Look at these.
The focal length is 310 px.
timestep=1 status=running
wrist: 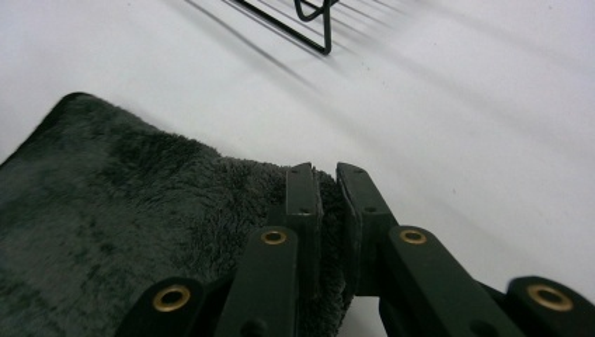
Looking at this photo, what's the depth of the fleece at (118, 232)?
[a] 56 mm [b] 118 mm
b
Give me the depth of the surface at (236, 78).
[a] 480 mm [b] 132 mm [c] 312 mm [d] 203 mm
d
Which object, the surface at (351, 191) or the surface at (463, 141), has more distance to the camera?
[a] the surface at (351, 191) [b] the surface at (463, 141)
b
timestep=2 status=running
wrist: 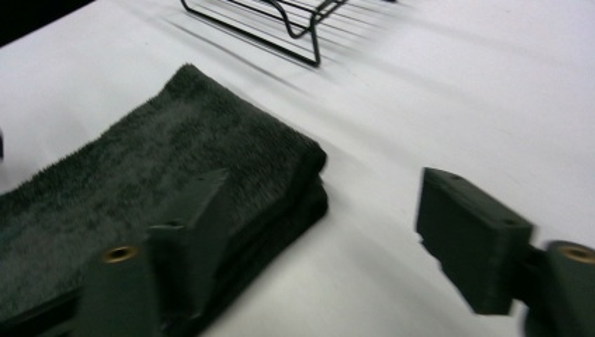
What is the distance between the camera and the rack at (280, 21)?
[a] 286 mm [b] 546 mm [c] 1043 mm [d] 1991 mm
a
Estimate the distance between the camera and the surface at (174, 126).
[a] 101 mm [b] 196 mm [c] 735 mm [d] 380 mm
b
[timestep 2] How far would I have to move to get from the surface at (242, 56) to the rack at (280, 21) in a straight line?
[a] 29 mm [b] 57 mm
b
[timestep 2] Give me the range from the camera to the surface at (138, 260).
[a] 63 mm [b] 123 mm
a
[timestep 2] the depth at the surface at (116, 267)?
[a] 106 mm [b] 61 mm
b
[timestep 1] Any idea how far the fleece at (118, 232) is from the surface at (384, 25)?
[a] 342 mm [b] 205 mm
b
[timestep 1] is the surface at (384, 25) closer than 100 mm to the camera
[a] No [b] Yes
a
